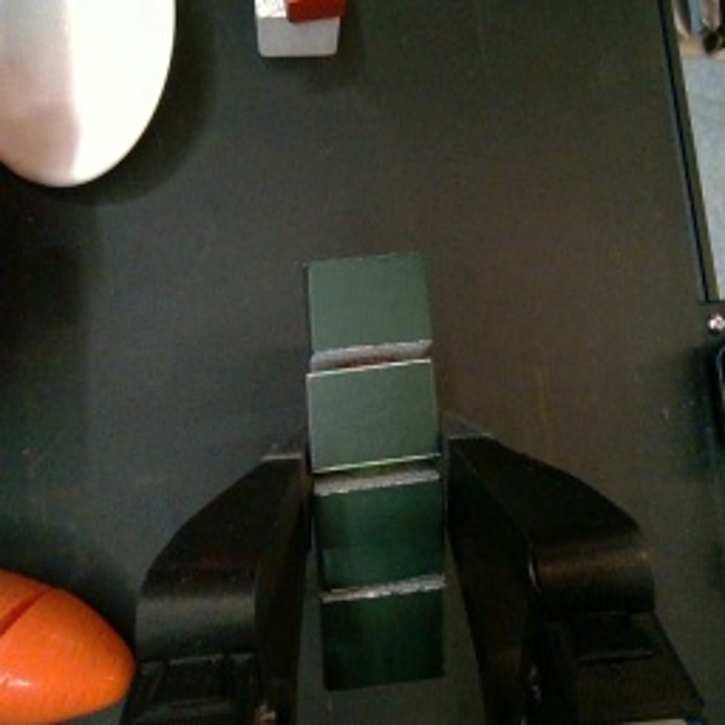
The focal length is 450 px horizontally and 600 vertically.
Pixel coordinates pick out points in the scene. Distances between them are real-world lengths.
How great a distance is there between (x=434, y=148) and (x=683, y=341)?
0.471 feet

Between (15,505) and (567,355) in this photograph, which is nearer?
(15,505)

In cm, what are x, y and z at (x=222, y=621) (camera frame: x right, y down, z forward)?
(-2.2, 3.0, 6.9)

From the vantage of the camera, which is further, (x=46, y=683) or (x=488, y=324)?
(x=488, y=324)

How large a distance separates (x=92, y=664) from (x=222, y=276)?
0.121 meters

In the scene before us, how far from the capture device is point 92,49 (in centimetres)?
19.0

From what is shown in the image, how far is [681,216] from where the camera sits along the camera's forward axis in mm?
223

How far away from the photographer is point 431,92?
0.211 m

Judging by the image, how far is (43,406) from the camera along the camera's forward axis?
0.181 metres

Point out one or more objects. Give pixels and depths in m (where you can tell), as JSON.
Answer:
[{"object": "white bowl", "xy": [86, 86], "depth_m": 0.188}, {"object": "sushi roll", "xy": [304, 21]}]

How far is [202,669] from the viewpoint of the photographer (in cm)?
6.9

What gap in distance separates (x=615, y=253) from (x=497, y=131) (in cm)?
7.4

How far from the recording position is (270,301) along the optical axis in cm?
19.5

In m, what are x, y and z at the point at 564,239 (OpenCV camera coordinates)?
(0.097, -0.046, 0.214)

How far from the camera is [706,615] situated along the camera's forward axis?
0.698 ft

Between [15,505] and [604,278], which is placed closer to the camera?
[15,505]

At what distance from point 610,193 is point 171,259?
21.0cm

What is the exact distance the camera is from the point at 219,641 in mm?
69
